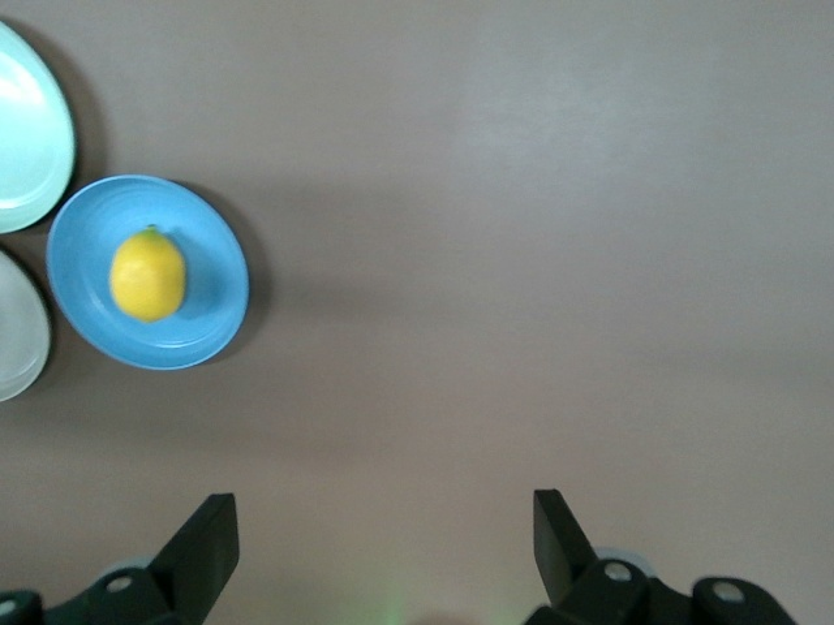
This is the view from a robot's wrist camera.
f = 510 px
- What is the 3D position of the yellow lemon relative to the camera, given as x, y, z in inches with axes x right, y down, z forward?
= (-9.8, -1.5, 17.9)
